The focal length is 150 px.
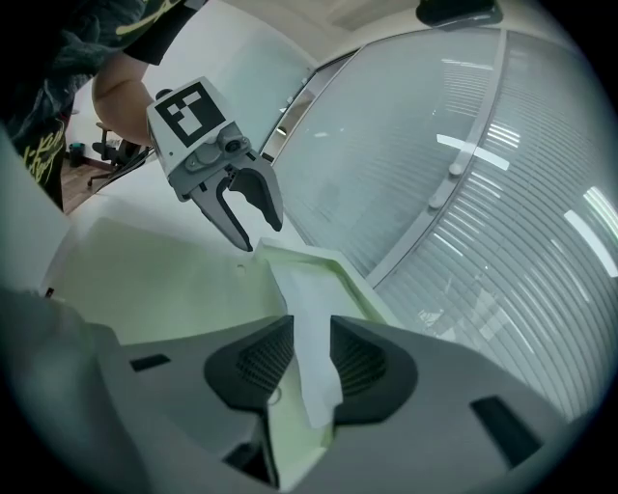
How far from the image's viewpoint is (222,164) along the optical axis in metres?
0.14

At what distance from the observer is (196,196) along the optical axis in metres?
0.13

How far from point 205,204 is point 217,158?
0.05m

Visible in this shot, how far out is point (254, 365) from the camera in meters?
0.06

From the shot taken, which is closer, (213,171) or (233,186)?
(213,171)

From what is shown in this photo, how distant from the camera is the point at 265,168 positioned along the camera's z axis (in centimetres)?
17.3

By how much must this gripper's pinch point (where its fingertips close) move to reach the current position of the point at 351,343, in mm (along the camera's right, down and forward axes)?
(33, 6, -29)

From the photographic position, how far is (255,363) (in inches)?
2.48

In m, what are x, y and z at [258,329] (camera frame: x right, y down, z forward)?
(-0.031, 0.051, 0.081)

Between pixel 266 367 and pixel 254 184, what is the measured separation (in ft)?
0.64

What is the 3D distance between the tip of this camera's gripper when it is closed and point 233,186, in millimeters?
189

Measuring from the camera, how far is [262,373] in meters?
0.07

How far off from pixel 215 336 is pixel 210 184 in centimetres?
14.7

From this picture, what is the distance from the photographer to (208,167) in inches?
5.04

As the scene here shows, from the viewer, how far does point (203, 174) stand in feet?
0.41

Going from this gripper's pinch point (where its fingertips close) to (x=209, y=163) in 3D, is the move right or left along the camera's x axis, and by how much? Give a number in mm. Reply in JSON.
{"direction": "left", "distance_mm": 99}

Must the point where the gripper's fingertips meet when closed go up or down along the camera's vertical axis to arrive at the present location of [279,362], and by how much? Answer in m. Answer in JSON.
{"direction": "down", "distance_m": 0.031}

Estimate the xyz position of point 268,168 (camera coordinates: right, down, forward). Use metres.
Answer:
(-0.053, -0.105, 0.177)

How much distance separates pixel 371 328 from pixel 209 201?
18.6 centimetres

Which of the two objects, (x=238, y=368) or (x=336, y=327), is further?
(x=336, y=327)

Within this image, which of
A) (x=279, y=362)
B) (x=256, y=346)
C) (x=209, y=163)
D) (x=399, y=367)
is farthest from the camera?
(x=209, y=163)

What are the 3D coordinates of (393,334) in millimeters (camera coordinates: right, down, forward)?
(46, 47, 65)

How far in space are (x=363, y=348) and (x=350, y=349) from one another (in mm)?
17

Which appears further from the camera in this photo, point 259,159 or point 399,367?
point 259,159

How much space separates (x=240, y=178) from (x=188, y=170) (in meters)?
0.07

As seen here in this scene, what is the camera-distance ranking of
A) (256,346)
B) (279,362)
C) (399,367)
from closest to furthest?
(399,367), (256,346), (279,362)

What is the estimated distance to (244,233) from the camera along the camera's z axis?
17.1 centimetres
